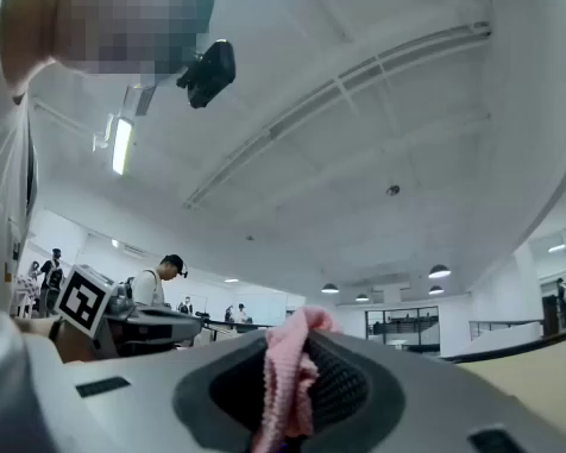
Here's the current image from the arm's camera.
Operator: Estimate how far from the lens the spot at (456, 201) is.
Robot: 2.7 m.
Operator: Which is farther from the spot the photo was taken from, the spot at (285, 83) or the spot at (313, 194)?
Robot: The spot at (313, 194).
Operator: Tell me the distance between the spot at (456, 201) and the spot at (225, 226).
Robot: 5.1 m.
Operator: the camera and the spot at (264, 76) less than 2.3 m apart? (yes/no)
Robot: Yes.
Operator: The spot at (225, 226): more than 3 m from the lens or not? (yes/no)
Robot: Yes.
